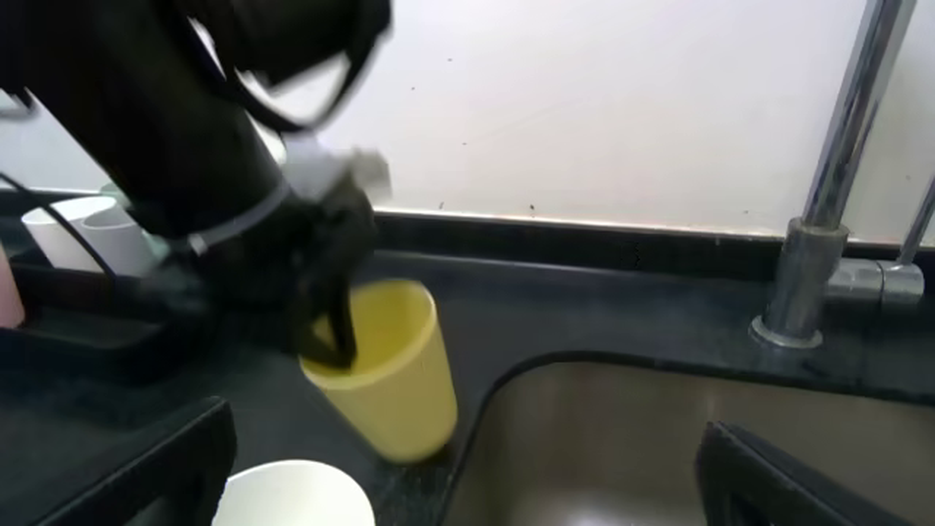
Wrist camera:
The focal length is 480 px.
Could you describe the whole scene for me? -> A dark robot arm reaches in from the upper left and grips a tilted yellow cup on a black countertop. A metal sink and tap are on the right, with a white wall behind. More cups stand at the left, a white one is at the bottom, and dark gripper fingers show along the lower edge.
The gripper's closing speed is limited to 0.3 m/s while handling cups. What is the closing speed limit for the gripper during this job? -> The gripper's closing speed is limited to 0.3 m/s.
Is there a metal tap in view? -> Yes, a shiny metal tap stands on the counter behind the sink.
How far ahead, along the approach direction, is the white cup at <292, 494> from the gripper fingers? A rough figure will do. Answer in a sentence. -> I'd say 66 millimeters.
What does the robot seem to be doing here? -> A robot arm seems to be picking up or setting down a cup on the counter beside a sink.
